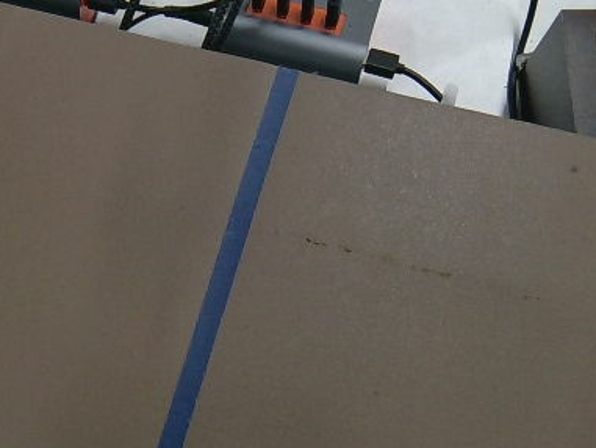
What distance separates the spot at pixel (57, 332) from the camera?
Around 307 mm.
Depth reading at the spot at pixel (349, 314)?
Depth: 315 mm.
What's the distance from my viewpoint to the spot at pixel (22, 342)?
305 mm from the camera.
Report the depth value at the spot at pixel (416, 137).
Approximately 339 mm.
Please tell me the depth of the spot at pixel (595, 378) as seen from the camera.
311 mm, roughly.
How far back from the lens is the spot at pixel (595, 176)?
Roughly 337 mm.
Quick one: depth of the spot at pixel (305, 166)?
Close to 333 mm.
